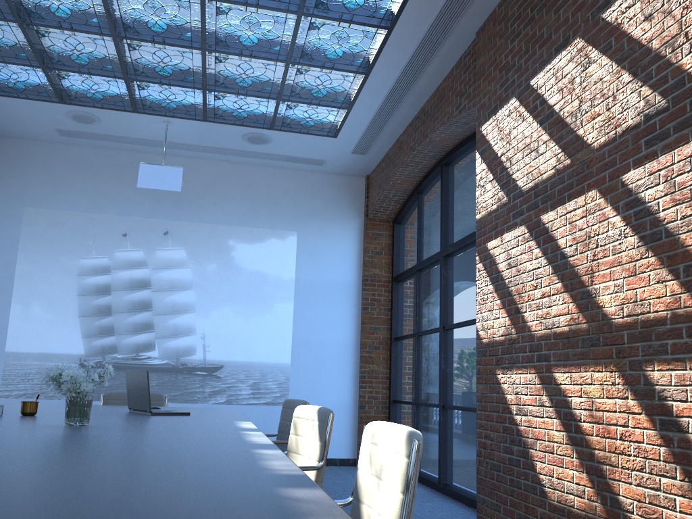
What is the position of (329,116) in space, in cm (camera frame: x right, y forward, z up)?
(-19, 673, 187)

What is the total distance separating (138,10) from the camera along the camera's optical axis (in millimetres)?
4918

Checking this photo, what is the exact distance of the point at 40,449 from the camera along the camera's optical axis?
185 centimetres

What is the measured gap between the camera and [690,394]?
2516mm

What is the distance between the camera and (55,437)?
7.27 ft

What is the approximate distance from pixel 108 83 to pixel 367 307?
13.7ft

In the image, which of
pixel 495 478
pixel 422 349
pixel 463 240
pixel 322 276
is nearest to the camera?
pixel 495 478

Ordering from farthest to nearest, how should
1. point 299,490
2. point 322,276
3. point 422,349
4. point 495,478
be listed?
1. point 322,276
2. point 422,349
3. point 495,478
4. point 299,490

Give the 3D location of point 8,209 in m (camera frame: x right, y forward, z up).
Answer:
(-4.21, 7.48, 0.93)

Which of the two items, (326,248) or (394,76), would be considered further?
(326,248)

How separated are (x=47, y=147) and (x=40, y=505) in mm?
7725

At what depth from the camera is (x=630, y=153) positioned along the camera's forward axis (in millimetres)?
3003

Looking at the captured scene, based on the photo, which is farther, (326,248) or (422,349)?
(326,248)

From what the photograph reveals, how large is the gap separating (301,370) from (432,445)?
2148 millimetres

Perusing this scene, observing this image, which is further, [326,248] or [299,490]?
[326,248]

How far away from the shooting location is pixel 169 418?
354 centimetres

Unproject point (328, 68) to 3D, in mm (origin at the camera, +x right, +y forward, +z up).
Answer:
(-164, 5697, 2044)

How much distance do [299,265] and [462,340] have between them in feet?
9.61

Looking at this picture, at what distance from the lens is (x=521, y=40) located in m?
4.23

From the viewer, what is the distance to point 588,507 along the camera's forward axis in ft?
10.3

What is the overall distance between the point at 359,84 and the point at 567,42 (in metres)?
2.70

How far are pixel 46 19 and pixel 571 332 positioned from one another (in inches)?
192

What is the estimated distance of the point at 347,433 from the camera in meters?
7.96
